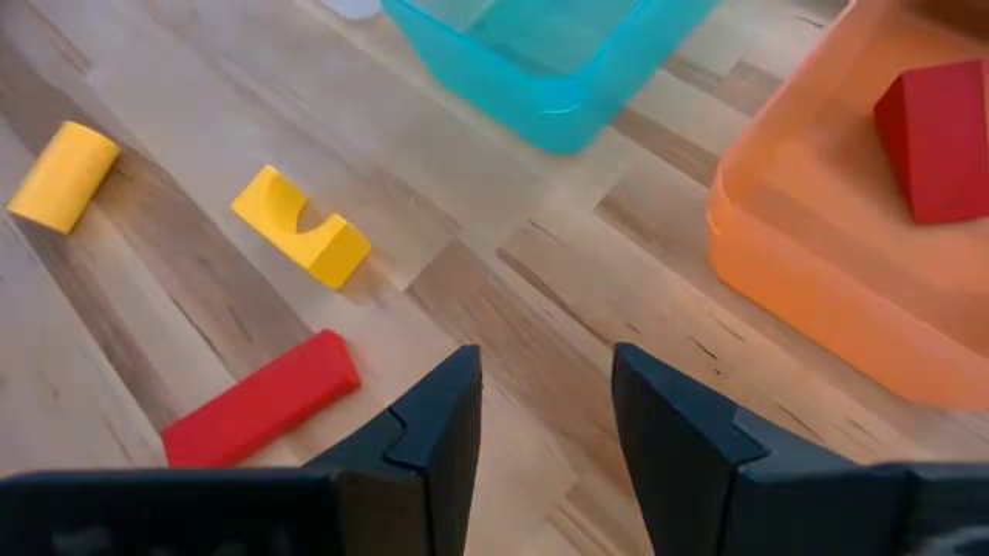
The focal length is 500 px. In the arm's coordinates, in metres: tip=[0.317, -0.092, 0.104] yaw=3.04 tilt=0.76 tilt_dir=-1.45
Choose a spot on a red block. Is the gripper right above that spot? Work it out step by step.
Red block: pixel (935, 132)
Where the gripper would land: (587, 422)
Error right in the picture ~ 0.154 m
Error up in the picture ~ 0.114 m
Picture right, in the arm's axes = (cos(yaw), sin(yaw)) = (cos(3.04), sin(3.04)) = (-0.995, 0.101)
Picture up, in the arm's axes = (-sin(yaw), cos(yaw)) = (-0.101, -0.995)
Move = error right * picture right + error up * picture up = 0.154 * (-0.995, 0.101) + 0.114 * (-0.101, -0.995) = (-0.165, -0.098) m
Goal = tip + move = (0.317, -0.092) + (-0.165, -0.098) = (0.152, -0.190) m
Distance to move = sqrt((-0.165)**2 + (-0.098)**2) = 0.192 m
Lined up (within 0.02 m)? 0.192 >= 0.02, so no
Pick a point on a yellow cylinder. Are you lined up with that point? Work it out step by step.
Yellow cylinder: pixel (62, 175)
Where the gripper would land: (587, 422)
Error right in the picture ~ -0.285 m
Error up in the picture ~ 0.138 m
Picture right, in the arm's axes = (cos(yaw), sin(yaw)) = (cos(3.04), sin(3.04)) = (-0.995, 0.101)
Picture up, in the arm's axes = (-sin(yaw), cos(yaw)) = (-0.101, -0.995)
Move = error right * picture right + error up * picture up = -0.285 * (-0.995, 0.101) + 0.138 * (-0.101, -0.995) = (0.270, -0.166) m
Goal = tip + move = (0.317, -0.092) + (0.270, -0.166) = (0.587, -0.258) m
Distance to move = sqrt(0.270**2 + (-0.166)**2) = 0.317 m
Lined up (within 0.02 m)? 0.317 >= 0.02, so no
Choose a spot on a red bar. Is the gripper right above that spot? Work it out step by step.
Red bar: pixel (265, 405)
Where the gripper would land: (587, 422)
Error right in the picture ~ -0.143 m
Error up in the picture ~ 0.008 m
Picture right, in the arm's axes = (cos(yaw), sin(yaw)) = (cos(3.04), sin(3.04)) = (-0.995, 0.101)
Picture up, in the arm's axes = (-sin(yaw), cos(yaw)) = (-0.101, -0.995)
Move = error right * picture right + error up * picture up = -0.143 * (-0.995, 0.101) + 0.008 * (-0.101, -0.995) = (0.141, -0.022) m
Goal = tip + move = (0.317, -0.092) + (0.141, -0.022) = (0.458, -0.114) m
Distance to move = sqrt(0.141**2 + (-0.022)**2) = 0.143 m
Lined up (within 0.02 m)? 0.143 >= 0.02, so no
